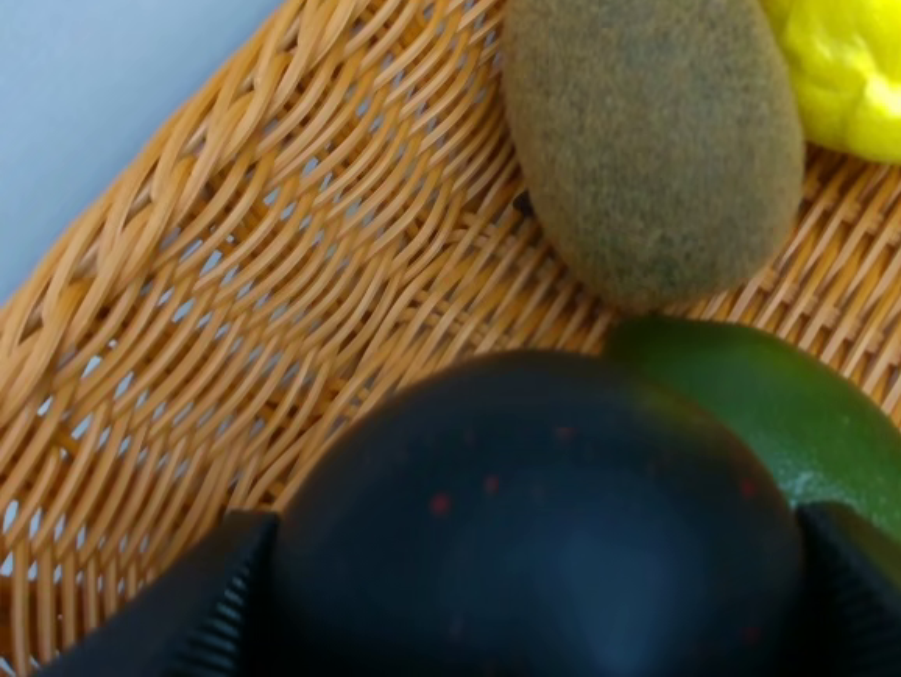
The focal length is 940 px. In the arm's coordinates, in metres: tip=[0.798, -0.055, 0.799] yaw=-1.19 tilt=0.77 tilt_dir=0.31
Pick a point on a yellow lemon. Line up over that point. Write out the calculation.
Yellow lemon: pixel (889, 38)
Going straight down, the gripper lands at: (533, 538)
Error right in the picture ~ 0.067 m
Error up in the picture ~ 0.090 m
Picture right, in the arm's axes = (cos(yaw), sin(yaw)) = (cos(-1.19), sin(-1.19)) = (0.372, -0.928)
Picture up, in the arm's axes = (-sin(yaw), cos(yaw)) = (0.928, 0.372)
Move = error right * picture right + error up * picture up = 0.067 * (0.372, -0.928) + 0.090 * (0.928, 0.372) = (0.108, -0.029) m
Target = tip + move = (0.798, -0.055) + (0.108, -0.029) = (0.906, -0.084) m
Length of the move = sqrt(0.108**2 + (-0.029)**2) = 0.112 m
Lined up before the move (within 0.02 m)? 0.112 >= 0.02, so no
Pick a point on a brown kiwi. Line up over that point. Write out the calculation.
Brown kiwi: pixel (653, 106)
Going straight down, the gripper lands at: (533, 538)
Error right in the picture ~ 0.024 m
Error up in the picture ~ 0.076 m
Picture right, in the arm's axes = (cos(yaw), sin(yaw)) = (cos(-1.19), sin(-1.19)) = (0.372, -0.928)
Picture up, in the arm's axes = (-sin(yaw), cos(yaw)) = (0.928, 0.372)
Move = error right * picture right + error up * picture up = 0.024 * (0.372, -0.928) + 0.076 * (0.928, 0.372) = (0.079, 0.006) m
Target = tip + move = (0.798, -0.055) + (0.079, 0.006) = (0.877, -0.049) m
Length of the move = sqrt(0.079**2 + 0.006**2) = 0.079 m
Lined up before the move (within 0.02 m)? 0.079 >= 0.02, so no
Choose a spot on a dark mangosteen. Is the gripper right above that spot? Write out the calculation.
Dark mangosteen: pixel (538, 513)
Going straight down, the gripper lands at: (533, 538)
Error right in the picture ~ -0.003 m
Error up in the picture ~ -0.003 m
Picture right, in the arm's axes = (cos(yaw), sin(yaw)) = (cos(-1.19), sin(-1.19)) = (0.372, -0.928)
Picture up, in the arm's axes = (-sin(yaw), cos(yaw)) = (0.928, 0.372)
Move = error right * picture right + error up * picture up = -0.003 * (0.372, -0.928) + (-0.003) * (0.928, 0.372) = (-0.004, 0.002) m
Target = tip + move = (0.798, -0.055) + (-0.004, 0.002) = (0.794, -0.053) m
Length of the move = sqrt((-0.004)**2 + 0.002**2) = 0.004 m
Lined up (within 0.02 m)? 0.004 < 0.02, so yes
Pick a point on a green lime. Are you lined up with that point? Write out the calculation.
Green lime: pixel (811, 428)
Going straight down, the gripper lands at: (533, 538)
Error right in the picture ~ 0.044 m
Error up in the picture ~ 0.018 m
Picture right, in the arm's axes = (cos(yaw), sin(yaw)) = (cos(-1.19), sin(-1.19)) = (0.372, -0.928)
Picture up, in the arm's axes = (-sin(yaw), cos(yaw)) = (0.928, 0.372)
Move = error right * picture right + error up * picture up = 0.044 * (0.372, -0.928) + 0.018 * (0.928, 0.372) = (0.033, -0.034) m
Target = tip + move = (0.798, -0.055) + (0.033, -0.034) = (0.831, -0.089) m
Length of the move = sqrt(0.033**2 + (-0.034)**2) = 0.047 m
Lined up (within 0.02 m)? 0.047 >= 0.02, so no
